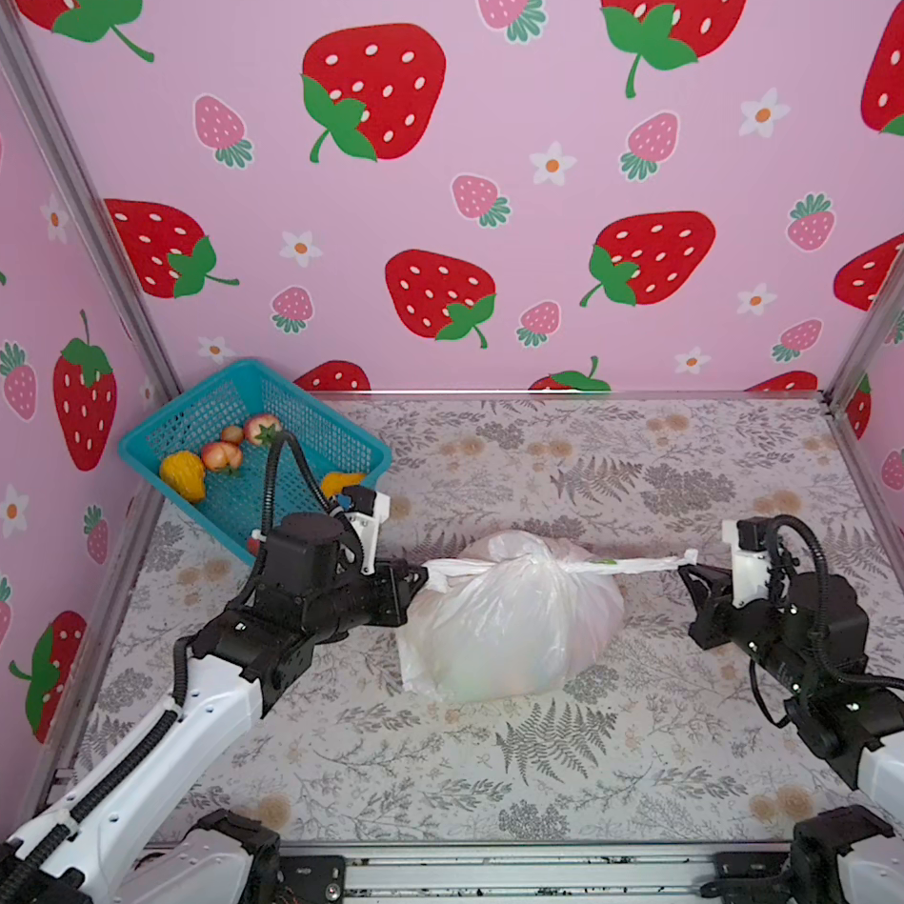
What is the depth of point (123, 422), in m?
1.081
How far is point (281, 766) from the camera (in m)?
0.845
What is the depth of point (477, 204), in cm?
100.3
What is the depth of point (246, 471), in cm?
112.6
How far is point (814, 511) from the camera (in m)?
1.083
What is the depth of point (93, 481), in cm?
102.9
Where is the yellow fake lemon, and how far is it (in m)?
(185, 471), 1.067 m
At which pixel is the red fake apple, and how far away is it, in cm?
(229, 458), 109.7 cm
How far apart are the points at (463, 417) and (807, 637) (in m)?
0.709
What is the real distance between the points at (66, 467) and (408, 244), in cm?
58.5
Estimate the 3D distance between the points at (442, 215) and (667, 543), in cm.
59.1
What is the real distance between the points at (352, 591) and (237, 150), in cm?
63.5
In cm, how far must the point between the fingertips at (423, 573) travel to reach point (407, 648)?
10.7
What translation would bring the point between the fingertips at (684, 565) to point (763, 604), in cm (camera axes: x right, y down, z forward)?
5.0, 2.5, -10.6
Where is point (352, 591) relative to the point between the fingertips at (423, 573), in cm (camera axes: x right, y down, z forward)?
-6.2, -0.1, -11.5
